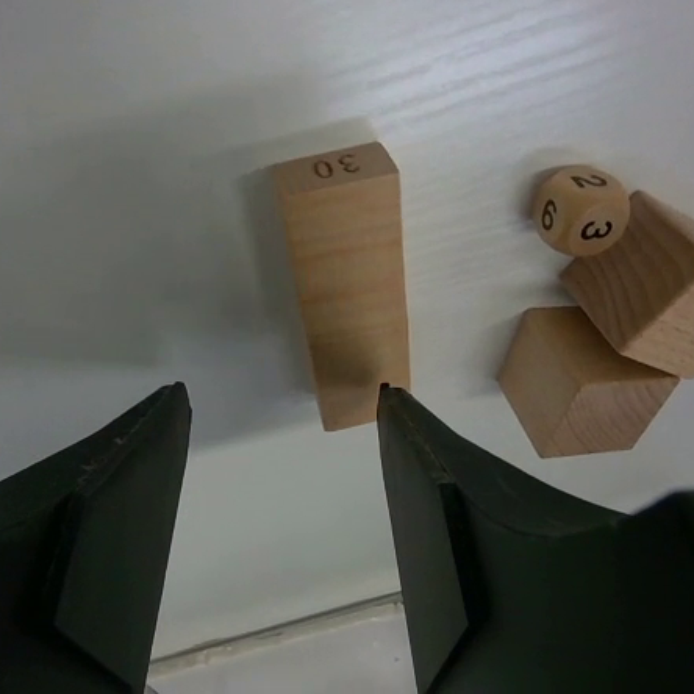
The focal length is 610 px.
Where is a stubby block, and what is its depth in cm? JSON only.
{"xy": [580, 397], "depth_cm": 15.1}
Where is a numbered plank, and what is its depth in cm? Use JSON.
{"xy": [341, 208], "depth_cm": 12.1}
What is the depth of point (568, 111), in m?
0.131
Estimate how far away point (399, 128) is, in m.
0.127
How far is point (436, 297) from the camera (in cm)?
16.0
